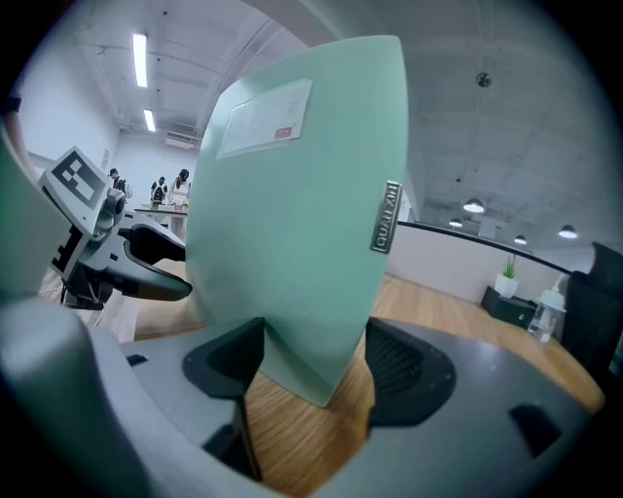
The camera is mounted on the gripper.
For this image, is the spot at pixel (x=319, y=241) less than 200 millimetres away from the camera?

yes

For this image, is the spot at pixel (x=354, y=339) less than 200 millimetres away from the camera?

yes

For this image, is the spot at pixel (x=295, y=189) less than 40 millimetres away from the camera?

no

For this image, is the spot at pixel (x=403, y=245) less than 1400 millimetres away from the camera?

yes

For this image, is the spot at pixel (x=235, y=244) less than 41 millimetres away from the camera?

no

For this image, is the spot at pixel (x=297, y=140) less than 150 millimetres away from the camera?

yes

